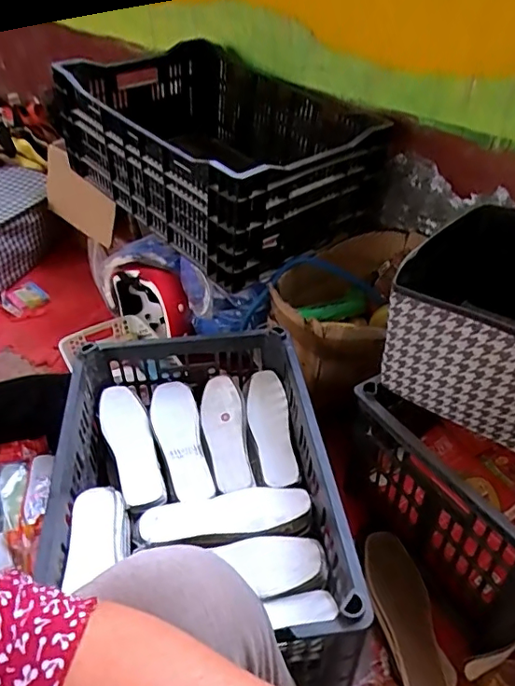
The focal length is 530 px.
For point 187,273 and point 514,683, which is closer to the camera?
point 514,683

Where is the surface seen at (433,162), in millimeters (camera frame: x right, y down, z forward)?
(340, -349, 1025)

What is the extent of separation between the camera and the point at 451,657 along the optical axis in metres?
0.730

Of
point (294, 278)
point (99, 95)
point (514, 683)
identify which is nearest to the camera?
point (514, 683)

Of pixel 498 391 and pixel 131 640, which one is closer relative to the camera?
pixel 131 640

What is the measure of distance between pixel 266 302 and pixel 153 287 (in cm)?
28.8

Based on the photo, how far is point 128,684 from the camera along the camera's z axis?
0.877 ft

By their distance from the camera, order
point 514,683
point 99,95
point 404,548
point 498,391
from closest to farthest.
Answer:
point 498,391 → point 514,683 → point 404,548 → point 99,95

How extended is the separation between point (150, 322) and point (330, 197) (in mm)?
548

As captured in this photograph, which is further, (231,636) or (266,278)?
(266,278)

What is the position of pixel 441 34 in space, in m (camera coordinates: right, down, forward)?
(0.311, -0.522, 0.896)

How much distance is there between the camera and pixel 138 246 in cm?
122.5

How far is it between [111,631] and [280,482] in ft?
1.615

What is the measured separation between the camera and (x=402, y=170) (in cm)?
108.6

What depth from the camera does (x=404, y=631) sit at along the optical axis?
2.516 ft

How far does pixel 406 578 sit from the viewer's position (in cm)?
80.7

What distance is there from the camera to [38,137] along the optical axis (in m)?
2.038

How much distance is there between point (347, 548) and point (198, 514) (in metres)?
0.221

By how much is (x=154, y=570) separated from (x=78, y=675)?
0.312 feet

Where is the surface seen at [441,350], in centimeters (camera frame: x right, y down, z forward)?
(23.2, 1.0, 66.7)

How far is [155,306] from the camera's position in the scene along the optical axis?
1.255 metres

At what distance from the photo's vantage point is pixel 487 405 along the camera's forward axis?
2.187 ft

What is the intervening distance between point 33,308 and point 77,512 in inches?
35.94
